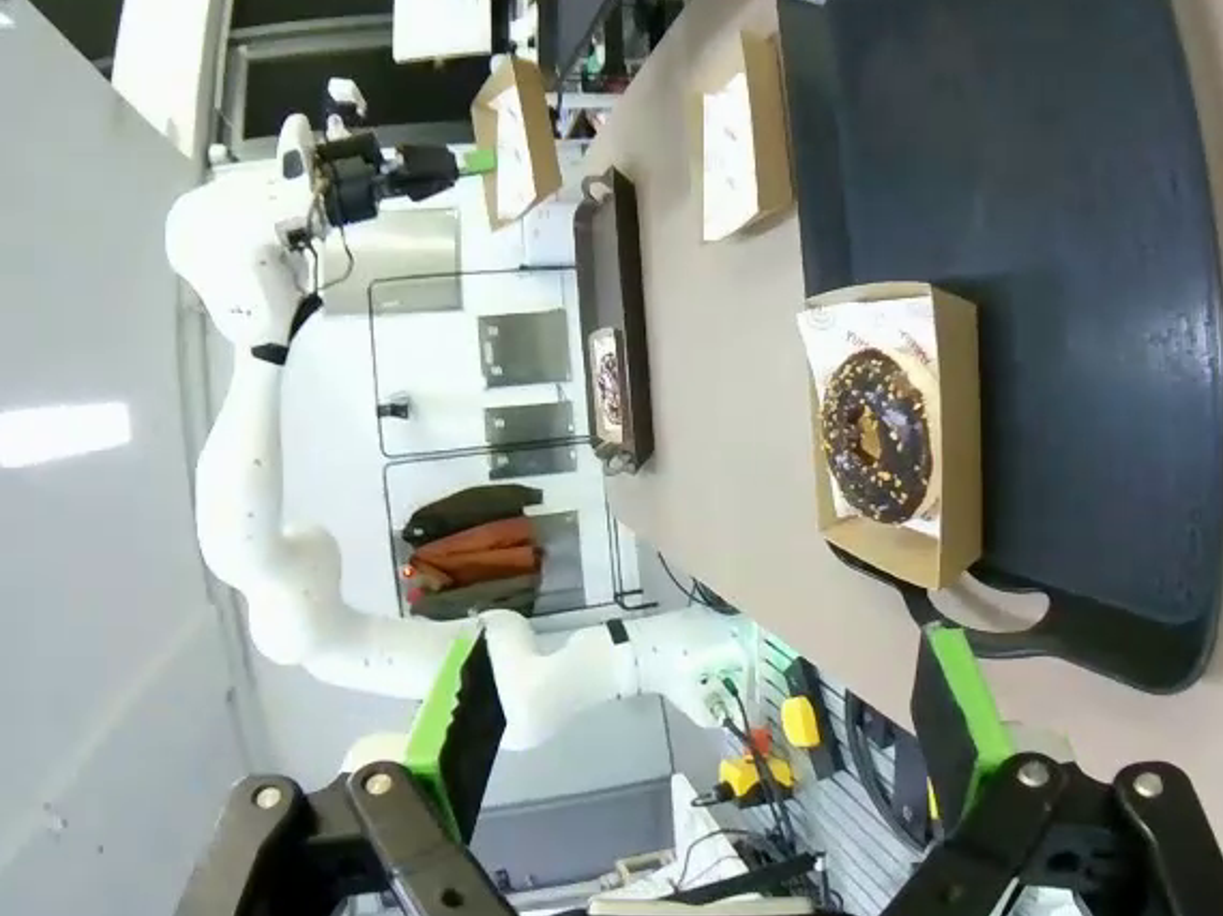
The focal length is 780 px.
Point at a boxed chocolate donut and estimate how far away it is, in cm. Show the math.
Location: (889, 346)
Edge pixels: (885, 283), (900, 577)
Size in pixels = √((900 - 885)² + (577 - 283)²) = 294 px
Physical size ≈ 15.2 cm
Depth = focal length × physical size / size in pixels = 780 × 15.2 / 294 = 40.3 cm
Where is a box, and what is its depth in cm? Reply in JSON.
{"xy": [927, 560], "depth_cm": 37.4}
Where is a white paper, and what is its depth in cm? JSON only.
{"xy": [440, 7], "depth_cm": 283.9}
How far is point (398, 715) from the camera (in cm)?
419.5
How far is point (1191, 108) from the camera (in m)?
0.216
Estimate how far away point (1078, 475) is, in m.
0.301
